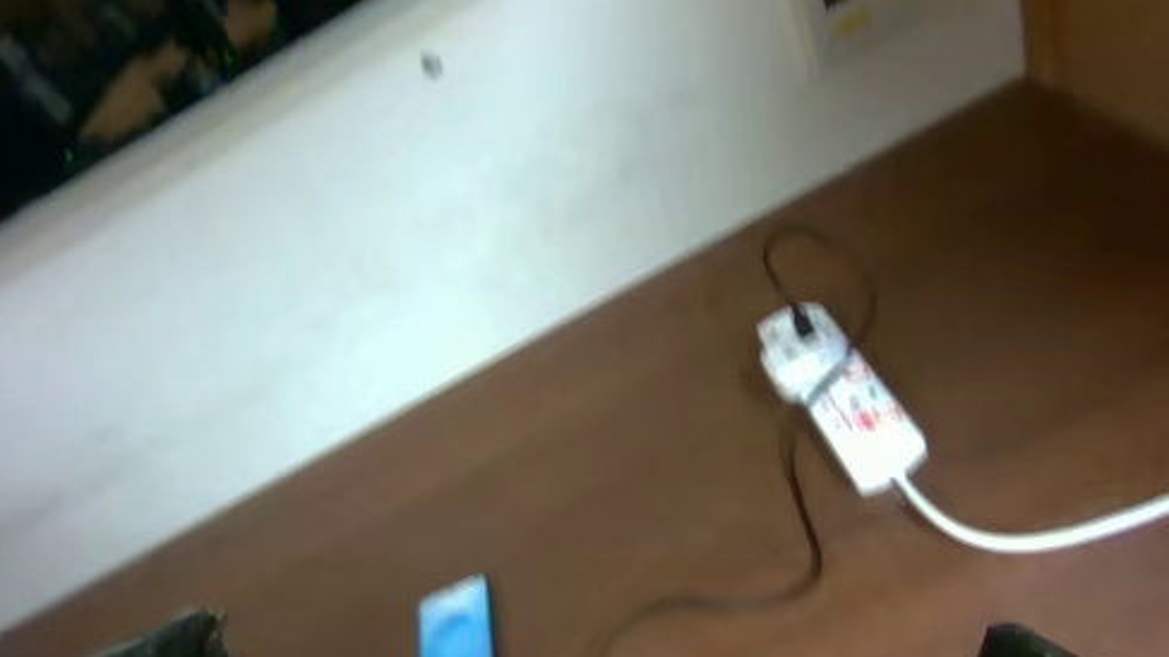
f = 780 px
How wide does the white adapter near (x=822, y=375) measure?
Around 2.6 inches across.
